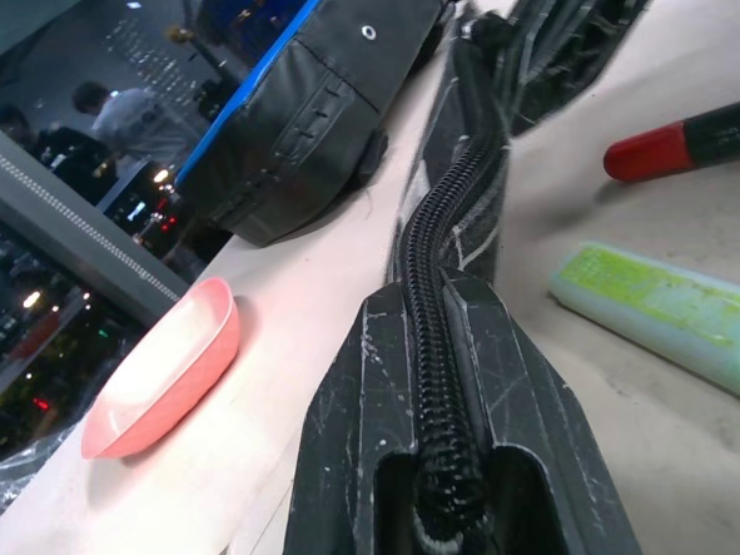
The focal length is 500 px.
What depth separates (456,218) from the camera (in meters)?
0.105

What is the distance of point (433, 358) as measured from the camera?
0.222ft

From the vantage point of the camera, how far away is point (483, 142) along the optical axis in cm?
11.9

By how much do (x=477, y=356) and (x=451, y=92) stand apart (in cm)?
10.0

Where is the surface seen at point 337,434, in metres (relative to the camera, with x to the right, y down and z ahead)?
(-0.004, 0.020, 0.062)

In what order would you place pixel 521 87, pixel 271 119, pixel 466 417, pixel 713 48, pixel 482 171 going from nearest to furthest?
pixel 466 417 → pixel 482 171 → pixel 521 87 → pixel 713 48 → pixel 271 119

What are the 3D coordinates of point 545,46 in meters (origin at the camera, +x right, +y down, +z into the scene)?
(0.049, -0.065, 0.136)

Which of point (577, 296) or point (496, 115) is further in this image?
point (577, 296)

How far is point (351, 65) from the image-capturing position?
1.394 ft

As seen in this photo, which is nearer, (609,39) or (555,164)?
(609,39)

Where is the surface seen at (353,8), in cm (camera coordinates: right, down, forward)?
(-1.5, -24.4, 44.0)

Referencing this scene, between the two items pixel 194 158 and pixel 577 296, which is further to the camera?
pixel 194 158

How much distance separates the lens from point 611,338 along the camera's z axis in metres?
0.163

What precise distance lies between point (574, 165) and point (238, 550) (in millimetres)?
245

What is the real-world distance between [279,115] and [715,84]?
0.943ft

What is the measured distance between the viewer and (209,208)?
1.679ft

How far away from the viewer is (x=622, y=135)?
0.230 meters

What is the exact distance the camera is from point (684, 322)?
0.136 meters

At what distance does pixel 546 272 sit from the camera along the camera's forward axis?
20.6cm

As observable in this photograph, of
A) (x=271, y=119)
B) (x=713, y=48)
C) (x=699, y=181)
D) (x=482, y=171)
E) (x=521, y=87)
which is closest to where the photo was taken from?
(x=482, y=171)

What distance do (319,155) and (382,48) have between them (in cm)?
13.0

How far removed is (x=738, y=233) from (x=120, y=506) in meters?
0.415

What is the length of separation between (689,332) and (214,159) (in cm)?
39.9
